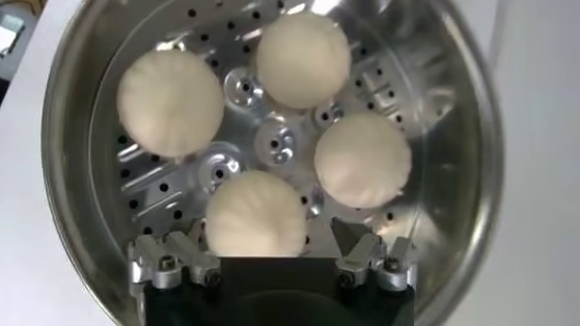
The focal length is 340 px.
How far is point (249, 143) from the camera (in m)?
0.272
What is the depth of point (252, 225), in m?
0.245
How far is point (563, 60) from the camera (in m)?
0.409
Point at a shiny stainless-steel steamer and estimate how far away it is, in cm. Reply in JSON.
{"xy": [193, 1], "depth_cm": 27.5}
